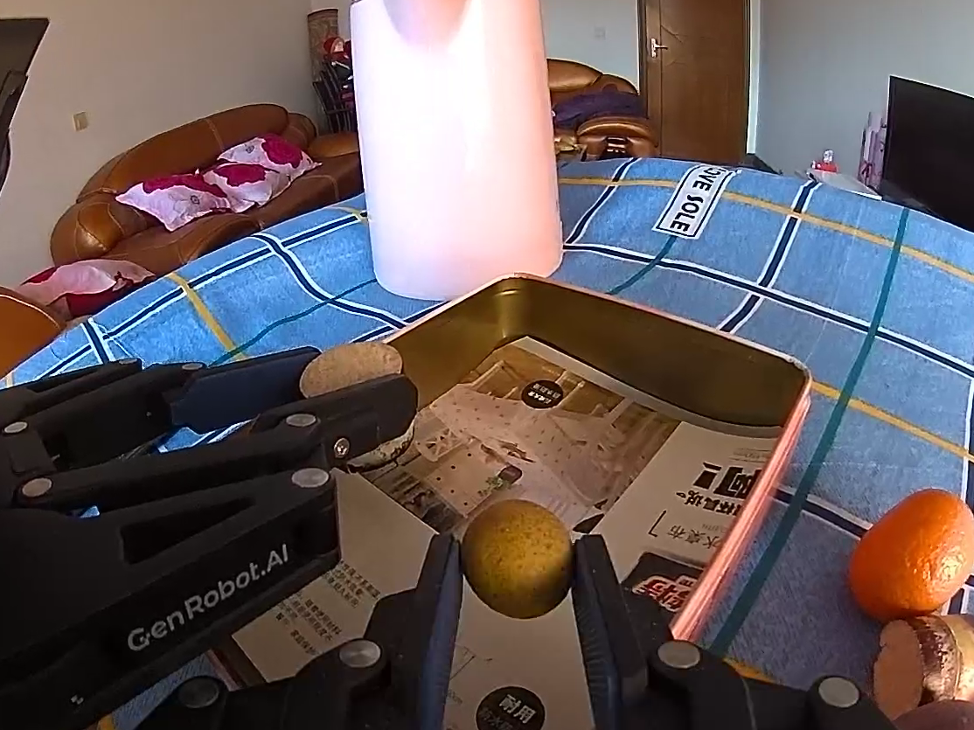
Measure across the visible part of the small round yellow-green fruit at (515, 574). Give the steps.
Real size ≈ 2.6 cm
Endpoints: (515, 498), (515, 618)
Apparent size = 618 − 498 = 120 px
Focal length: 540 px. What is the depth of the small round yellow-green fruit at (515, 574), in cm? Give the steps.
Depth = focal length × real size ÷ apparent size = 540 × 2.6 ÷ 120 = 11.7 cm
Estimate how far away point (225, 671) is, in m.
0.142
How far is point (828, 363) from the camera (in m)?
0.255
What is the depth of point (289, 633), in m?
0.155
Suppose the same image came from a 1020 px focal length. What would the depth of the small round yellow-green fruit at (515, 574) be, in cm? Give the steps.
Depth = focal length × real size ÷ apparent size = 1020 × 2.6 ÷ 120 = 22.1 cm
